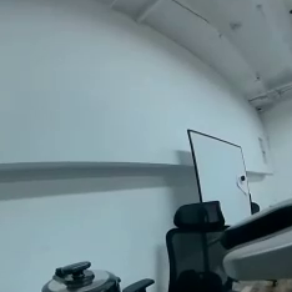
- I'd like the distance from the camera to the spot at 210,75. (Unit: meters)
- It's roughly 2.99 m from the lens.
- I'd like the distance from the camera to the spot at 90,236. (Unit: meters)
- It's roughly 0.98 m from the lens.
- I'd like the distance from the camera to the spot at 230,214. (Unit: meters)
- It's roughly 1.64 m from the lens.
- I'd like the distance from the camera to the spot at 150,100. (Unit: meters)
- It's roughly 1.59 m from the lens.
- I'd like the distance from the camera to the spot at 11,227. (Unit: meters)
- It's roughly 0.71 m from the lens.
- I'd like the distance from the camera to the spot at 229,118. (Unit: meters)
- It's roughly 2.87 m from the lens.
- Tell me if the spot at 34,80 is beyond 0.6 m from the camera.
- yes
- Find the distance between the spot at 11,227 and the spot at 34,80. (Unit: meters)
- Close to 0.80 m.
